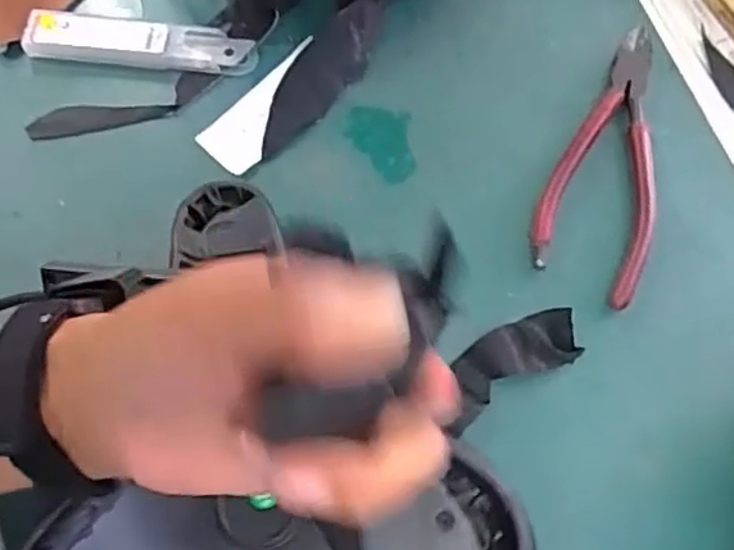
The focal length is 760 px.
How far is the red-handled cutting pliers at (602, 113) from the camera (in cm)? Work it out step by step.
Edges: (634, 28), (542, 270)
True size across the line of sight ≈ 13.2 cm
Apparent size = √((634 − 542)² + (270 − 28)²) = 259 px
Distance from the camera = focal length × true size / apparent size = 760 × 13.2 / 259 = 38.7 cm
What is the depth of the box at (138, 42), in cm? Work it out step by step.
Edges: (24, 32), (257, 55)
True size across the line of sight ≈ 12.8 cm
Apparent size = √((257 − 24)² + (55 − 32)²) = 234 px
Distance from the camera = focal length × true size / apparent size = 760 × 12.8 / 234 = 41.6 cm
